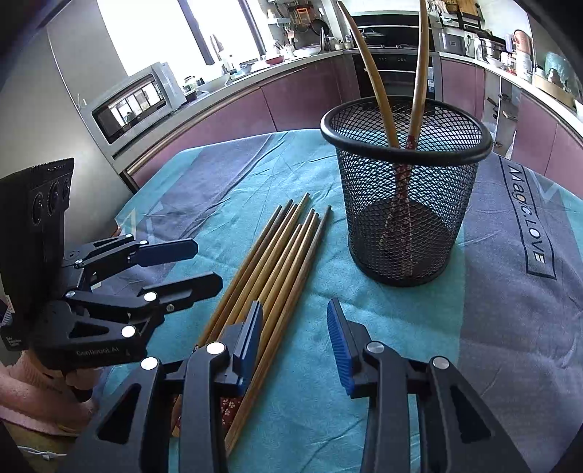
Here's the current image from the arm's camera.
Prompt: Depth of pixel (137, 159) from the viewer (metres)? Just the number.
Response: 0.478

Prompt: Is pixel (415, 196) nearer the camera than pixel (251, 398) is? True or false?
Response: True

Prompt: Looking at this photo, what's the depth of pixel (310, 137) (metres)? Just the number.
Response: 0.266

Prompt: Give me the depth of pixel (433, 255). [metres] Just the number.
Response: 0.107

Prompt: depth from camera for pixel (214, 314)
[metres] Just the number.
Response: 0.145

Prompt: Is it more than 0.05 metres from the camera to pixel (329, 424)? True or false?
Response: True

